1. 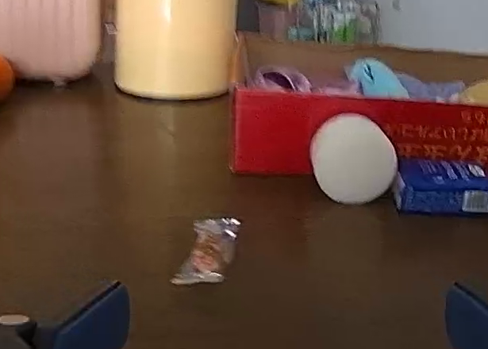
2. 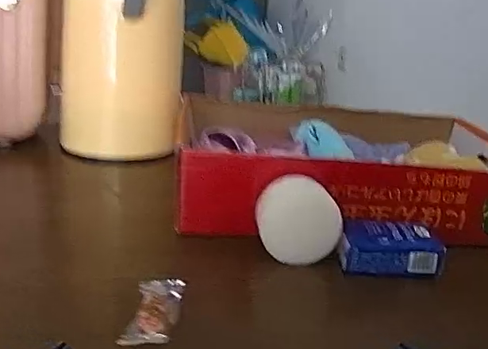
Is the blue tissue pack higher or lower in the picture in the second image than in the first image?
lower
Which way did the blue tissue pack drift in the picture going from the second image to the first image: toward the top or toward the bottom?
toward the top
